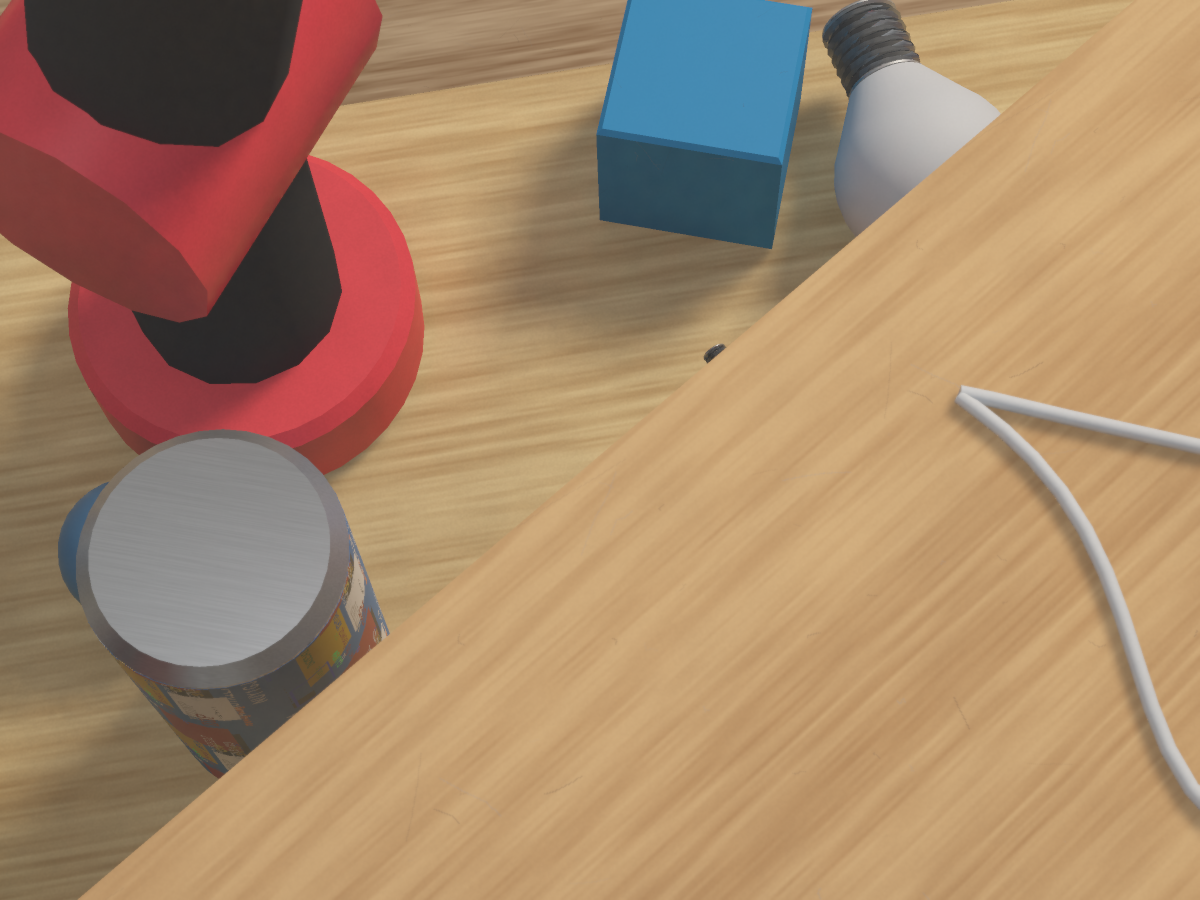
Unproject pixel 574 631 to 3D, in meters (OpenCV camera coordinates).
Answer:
(-0.005, 0.036, 0.413)

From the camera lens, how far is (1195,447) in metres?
0.422

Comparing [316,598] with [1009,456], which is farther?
[316,598]

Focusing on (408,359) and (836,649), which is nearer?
(836,649)

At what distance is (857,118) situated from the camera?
0.635 meters

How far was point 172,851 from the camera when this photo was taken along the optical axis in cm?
39.8

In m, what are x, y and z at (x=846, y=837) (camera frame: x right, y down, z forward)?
(0.047, 0.073, 0.397)

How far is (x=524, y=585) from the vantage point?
1.368 ft

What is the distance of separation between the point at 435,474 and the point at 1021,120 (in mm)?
245

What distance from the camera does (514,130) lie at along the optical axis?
684 mm

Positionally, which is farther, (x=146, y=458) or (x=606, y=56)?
(x=606, y=56)

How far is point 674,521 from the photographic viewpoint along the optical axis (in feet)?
1.383

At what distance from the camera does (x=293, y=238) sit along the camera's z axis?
0.562 metres

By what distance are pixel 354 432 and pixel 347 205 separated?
7.0cm

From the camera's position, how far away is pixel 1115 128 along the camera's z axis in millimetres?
454

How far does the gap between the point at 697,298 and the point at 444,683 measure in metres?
0.274

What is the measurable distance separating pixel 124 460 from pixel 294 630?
0.561 feet
